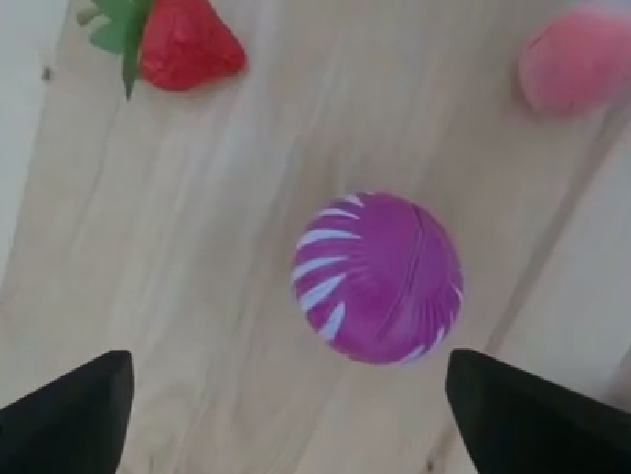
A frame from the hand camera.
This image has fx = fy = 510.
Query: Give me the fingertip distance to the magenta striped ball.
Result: Around 4.9 centimeters.
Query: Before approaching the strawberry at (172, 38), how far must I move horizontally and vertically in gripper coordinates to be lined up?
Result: 3.3 centimeters to the left, then 7.4 centimeters up.
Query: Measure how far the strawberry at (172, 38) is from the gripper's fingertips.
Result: Around 11.0 centimeters.
